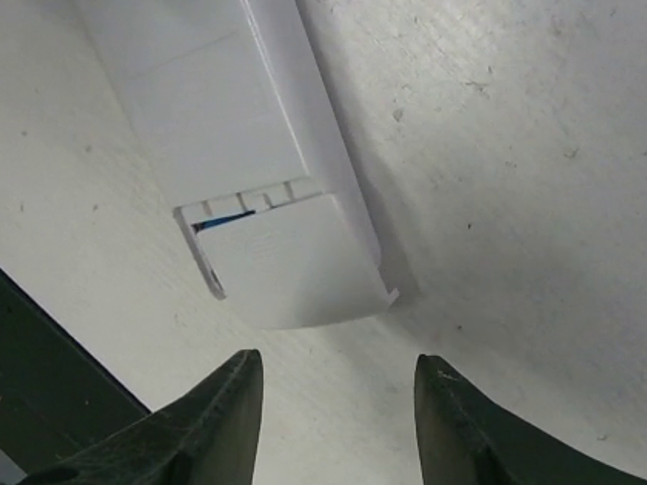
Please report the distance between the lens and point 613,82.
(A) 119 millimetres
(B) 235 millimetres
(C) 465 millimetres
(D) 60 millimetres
A
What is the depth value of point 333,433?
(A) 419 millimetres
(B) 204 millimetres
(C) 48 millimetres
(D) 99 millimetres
B
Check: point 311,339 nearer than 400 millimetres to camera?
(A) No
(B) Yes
B
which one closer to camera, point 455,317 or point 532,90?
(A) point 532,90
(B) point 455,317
A
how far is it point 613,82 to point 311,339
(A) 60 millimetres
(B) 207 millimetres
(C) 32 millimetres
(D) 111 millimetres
D
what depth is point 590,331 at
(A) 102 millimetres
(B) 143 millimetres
B
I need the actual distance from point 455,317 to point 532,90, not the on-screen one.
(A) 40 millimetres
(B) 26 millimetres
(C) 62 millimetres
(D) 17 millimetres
C
